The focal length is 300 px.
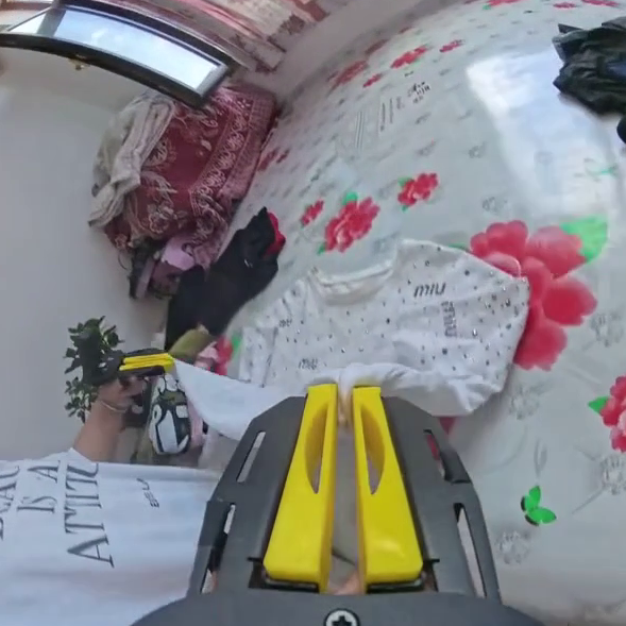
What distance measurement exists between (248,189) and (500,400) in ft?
4.285

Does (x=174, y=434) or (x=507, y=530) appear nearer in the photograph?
(x=507, y=530)

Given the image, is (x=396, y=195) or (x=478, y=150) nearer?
(x=478, y=150)

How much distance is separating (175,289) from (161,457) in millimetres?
852

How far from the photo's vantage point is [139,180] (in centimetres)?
107.6

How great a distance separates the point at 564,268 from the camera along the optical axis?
0.255 m

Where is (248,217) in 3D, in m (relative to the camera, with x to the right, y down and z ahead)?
(-0.241, -0.366, 1.117)

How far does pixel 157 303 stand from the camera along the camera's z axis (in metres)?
1.440

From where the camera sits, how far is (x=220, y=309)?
85.0 cm

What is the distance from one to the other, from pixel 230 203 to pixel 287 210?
1.759 ft

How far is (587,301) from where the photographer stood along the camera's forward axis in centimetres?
22.5

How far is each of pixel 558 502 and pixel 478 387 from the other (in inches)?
5.13

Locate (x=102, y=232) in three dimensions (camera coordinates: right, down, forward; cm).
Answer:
(-105.6, -47.3, 132.6)

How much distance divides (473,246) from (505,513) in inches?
12.35

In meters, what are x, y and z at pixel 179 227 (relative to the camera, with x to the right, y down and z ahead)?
(-0.554, -0.378, 1.200)

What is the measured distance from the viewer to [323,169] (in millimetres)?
798

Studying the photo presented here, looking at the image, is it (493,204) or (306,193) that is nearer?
(493,204)

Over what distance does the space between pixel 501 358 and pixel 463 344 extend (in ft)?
0.138

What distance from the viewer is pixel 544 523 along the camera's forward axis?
16.3 cm

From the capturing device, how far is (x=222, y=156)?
1.309 m

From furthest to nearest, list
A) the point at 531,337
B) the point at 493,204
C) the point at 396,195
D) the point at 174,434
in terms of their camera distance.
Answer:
the point at 174,434, the point at 396,195, the point at 493,204, the point at 531,337

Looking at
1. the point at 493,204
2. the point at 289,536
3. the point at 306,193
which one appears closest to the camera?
the point at 289,536

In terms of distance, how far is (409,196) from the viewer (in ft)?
1.621
